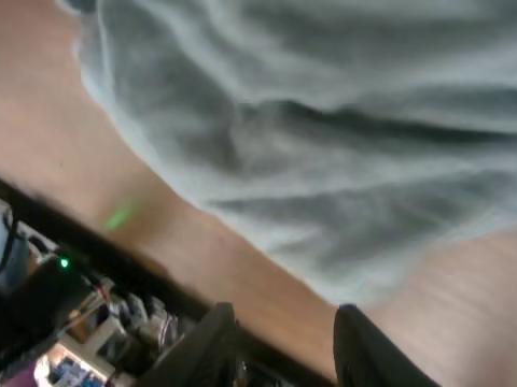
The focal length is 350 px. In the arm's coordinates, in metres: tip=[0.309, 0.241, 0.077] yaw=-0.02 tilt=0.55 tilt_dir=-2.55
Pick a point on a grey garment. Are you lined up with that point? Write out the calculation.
Grey garment: pixel (377, 128)
Where the gripper would land: (344, 210)
Offset right in the picture ≈ 0.005 m
Offset up in the picture ≈ 0.035 m
Picture right, in the arm's axes = (cos(yaw), sin(yaw)) = (cos(-0.02), sin(-0.02)) = (1.000, -0.020)
Picture up, in the arm's axes = (-sin(yaw), cos(yaw)) = (0.020, 1.000)
Move = offset right × picture right + offset up × picture up = 0.005 × (1.000, -0.020) + 0.035 × (0.020, 1.000) = (0.006, 0.035) m
Goal = tip + move = (0.309, 0.241) + (0.006, 0.035) = (0.315, 0.276) m
Length of the move = √(0.006² + 0.035²) = 0.036 m
Lined up (within 0.02 m)? 0.036 ≥ 0.02, so no
